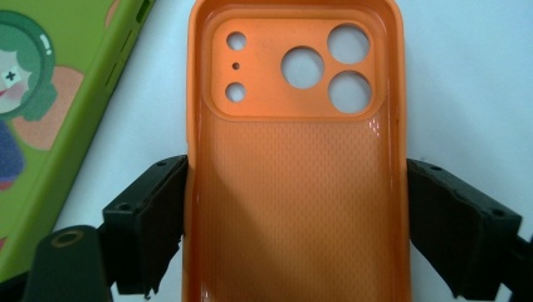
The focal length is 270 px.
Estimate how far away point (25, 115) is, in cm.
9.5
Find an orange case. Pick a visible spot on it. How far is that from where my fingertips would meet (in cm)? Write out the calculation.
Where the fingertips would meet: at (287, 166), depth ≈ 11.2 cm
Orange case: at (296, 183), depth ≈ 8.8 cm
Ahead = object depth - fingertip depth = 8.8 - 11.2 = -2.4 cm
Right of the fingertips ≈ 0.1 cm
Down from the fingertips ≈ 0.4 cm
Total distance = √(ahead² + right² + down²) = √((-2.4)² + 0.1² + 0.4²) = 2.4 cm
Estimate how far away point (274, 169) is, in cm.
8.8
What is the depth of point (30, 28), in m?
0.098
